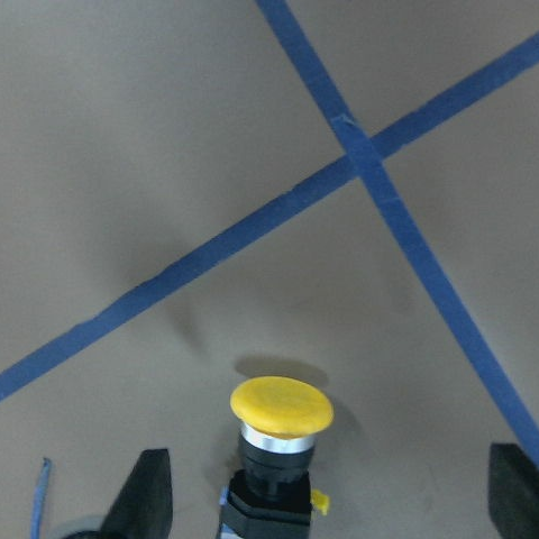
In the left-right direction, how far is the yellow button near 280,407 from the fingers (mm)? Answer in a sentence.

The horizontal offset in the image from the tool tip to the yellow button near 280,407 is 14 mm left.

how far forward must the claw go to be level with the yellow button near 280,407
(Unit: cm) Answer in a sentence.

Along the tool axis, the yellow button near 280,407 sits beyond the tool tip by 3.0 cm.

